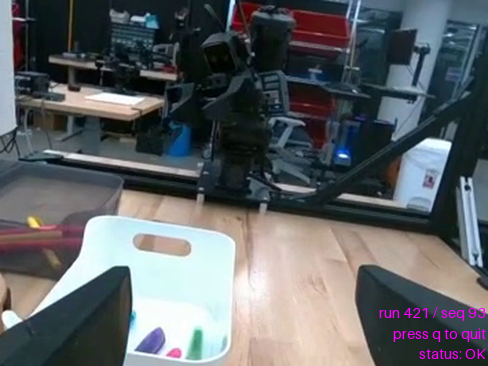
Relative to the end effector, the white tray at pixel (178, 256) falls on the left.
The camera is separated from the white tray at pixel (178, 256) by 45 centimeters.
